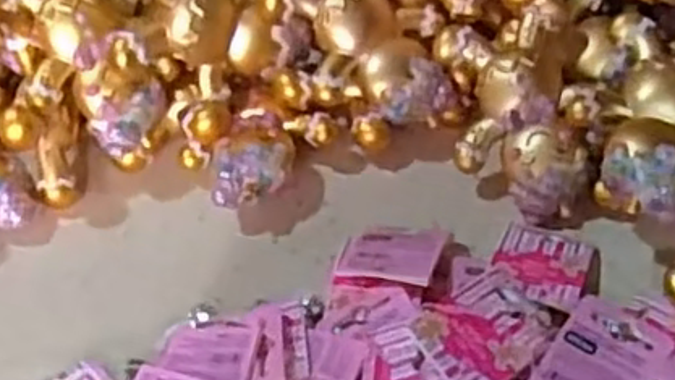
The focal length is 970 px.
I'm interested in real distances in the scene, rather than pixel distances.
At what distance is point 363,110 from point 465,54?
67 mm

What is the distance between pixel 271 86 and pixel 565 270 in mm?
201

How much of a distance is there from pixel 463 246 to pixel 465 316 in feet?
0.252

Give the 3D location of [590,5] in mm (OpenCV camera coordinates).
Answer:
(149, -109, 564)

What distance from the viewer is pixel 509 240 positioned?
1.618 feet

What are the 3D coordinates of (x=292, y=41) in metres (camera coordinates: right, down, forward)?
(-0.026, -0.087, 0.569)

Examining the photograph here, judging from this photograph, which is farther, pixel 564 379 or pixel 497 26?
pixel 497 26

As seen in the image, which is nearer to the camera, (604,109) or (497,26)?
(604,109)

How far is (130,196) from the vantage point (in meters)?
0.568

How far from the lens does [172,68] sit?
566 millimetres

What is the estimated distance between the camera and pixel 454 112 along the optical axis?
57.3 centimetres

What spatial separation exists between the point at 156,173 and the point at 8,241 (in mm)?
89

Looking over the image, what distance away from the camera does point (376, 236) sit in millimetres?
497

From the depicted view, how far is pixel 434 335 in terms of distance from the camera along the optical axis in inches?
16.86

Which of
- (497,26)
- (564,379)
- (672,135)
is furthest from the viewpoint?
(497,26)

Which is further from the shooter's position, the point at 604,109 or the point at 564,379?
the point at 604,109

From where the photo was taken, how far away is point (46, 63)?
21.16 inches

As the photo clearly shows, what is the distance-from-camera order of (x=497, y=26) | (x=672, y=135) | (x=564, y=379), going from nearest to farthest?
(x=564, y=379) < (x=672, y=135) < (x=497, y=26)

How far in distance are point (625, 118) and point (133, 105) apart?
26.4 cm

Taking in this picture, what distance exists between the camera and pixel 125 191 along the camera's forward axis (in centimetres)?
56.9

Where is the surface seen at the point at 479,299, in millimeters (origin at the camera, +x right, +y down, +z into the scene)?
(67, 51, 447)

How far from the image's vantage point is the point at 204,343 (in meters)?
0.455

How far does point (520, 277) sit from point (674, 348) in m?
0.079
